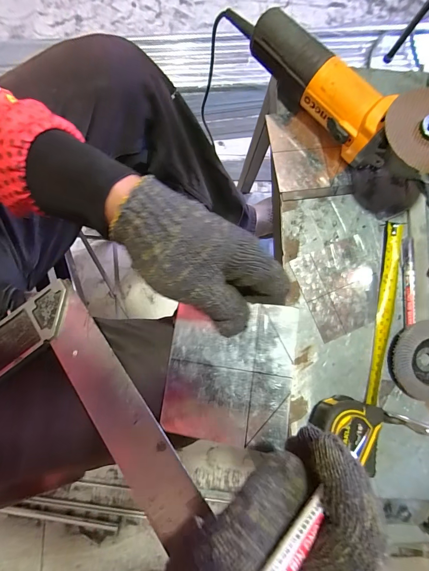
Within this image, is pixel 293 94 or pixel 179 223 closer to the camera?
pixel 179 223

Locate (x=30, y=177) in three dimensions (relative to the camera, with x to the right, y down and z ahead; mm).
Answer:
(-127, -75, 206)

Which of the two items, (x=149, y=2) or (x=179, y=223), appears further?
(x=149, y=2)

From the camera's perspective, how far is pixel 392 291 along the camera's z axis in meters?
0.37

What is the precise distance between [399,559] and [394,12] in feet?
5.76

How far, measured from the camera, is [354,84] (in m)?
0.34

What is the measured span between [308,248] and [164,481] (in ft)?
0.97

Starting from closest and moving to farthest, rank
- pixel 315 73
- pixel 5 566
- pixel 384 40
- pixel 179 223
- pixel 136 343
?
pixel 179 223 → pixel 136 343 → pixel 315 73 → pixel 5 566 → pixel 384 40

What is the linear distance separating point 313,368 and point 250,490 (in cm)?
22.1

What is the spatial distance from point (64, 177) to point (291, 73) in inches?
12.45

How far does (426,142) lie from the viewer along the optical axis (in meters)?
0.31

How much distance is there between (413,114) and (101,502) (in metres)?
1.04

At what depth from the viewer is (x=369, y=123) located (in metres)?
0.34

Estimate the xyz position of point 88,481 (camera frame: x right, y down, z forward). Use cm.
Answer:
(-34.4, 53.5, 80.7)

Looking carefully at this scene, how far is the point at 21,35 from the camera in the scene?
0.98 meters

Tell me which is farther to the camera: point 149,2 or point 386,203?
point 149,2

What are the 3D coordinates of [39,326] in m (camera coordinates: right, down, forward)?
(-0.161, 0.038, 0.272)

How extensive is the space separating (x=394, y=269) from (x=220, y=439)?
0.30 m

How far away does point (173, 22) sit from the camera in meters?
1.03

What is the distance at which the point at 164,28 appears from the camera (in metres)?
1.01

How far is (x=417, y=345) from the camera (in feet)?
1.14

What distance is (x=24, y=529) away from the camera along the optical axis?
0.78 meters

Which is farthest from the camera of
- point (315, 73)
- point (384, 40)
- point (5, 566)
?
point (384, 40)
